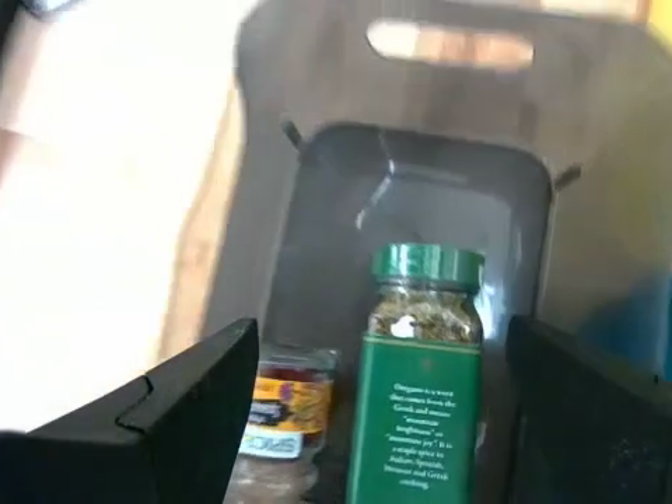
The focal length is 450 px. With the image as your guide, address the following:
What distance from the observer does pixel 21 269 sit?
0.229 metres

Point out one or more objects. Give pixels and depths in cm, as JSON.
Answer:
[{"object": "dark grey plastic bin", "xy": [451, 156], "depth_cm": 21.4}]

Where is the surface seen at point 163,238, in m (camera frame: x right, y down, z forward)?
(-0.085, -0.006, 0.224)

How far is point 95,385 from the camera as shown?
0.708 feet

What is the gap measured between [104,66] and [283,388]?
19.7 centimetres

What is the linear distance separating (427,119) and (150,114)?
14.1 centimetres

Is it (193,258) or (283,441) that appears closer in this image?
(283,441)

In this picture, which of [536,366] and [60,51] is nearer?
[536,366]

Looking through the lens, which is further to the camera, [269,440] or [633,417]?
[269,440]

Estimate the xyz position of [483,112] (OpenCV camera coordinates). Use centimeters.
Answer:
(6.9, -6.5, 21.0)

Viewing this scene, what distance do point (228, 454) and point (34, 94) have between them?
0.244 metres

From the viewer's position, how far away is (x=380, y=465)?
0.497 ft

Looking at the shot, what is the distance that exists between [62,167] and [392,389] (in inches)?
7.94

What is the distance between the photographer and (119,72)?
0.240 metres

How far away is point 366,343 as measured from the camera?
16.2cm

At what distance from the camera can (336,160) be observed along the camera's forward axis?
21.9cm

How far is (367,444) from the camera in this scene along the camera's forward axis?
15.4 cm

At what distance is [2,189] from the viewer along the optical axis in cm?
23.7
